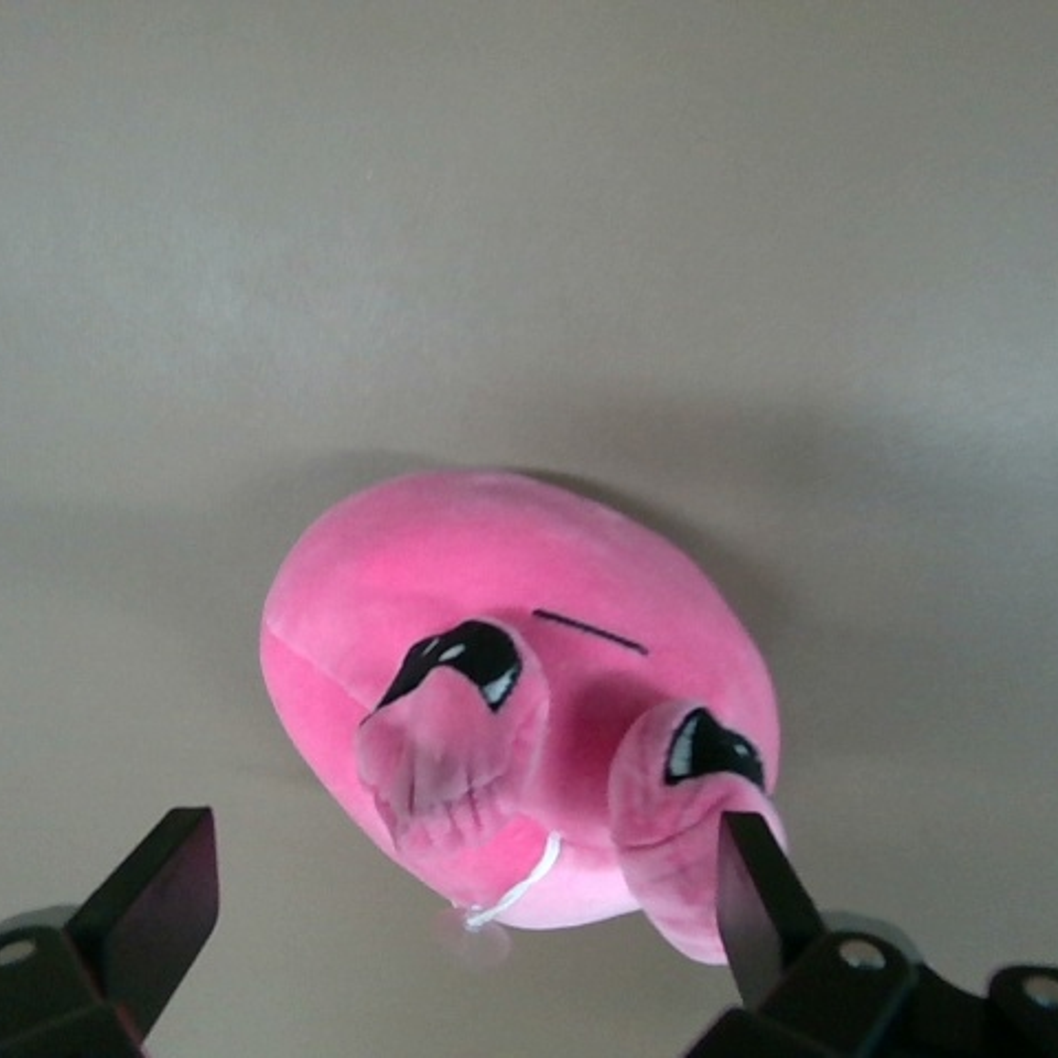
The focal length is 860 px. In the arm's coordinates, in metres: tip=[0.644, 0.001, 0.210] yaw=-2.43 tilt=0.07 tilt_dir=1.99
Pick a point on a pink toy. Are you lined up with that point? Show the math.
Pink toy: at (521, 688)
Where the gripper would land: (474, 811)
Offset right in the picture: about 0.010 m
Offset up in the picture: about 0.021 m
Picture right, in the arm's axes = (cos(yaw), sin(yaw)) = (cos(-2.43), sin(-2.43)) = (-0.757, -0.653)
Picture up, in the arm's axes = (-sin(yaw), cos(yaw)) = (0.653, -0.757)
Move = offset right * picture right + offset up * picture up = 0.010 * (-0.757, -0.653) + 0.021 * (0.653, -0.757) = (0.006, -0.022) m
New position = tip + move = (0.644, 0.001) + (0.006, -0.022) = (0.650, -0.021) m
Distance to move = sqrt(0.006^2 + (-0.022)^2) = 0.023 m
Lined up (within 0.02 m)? 0.023 >= 0.02, so no
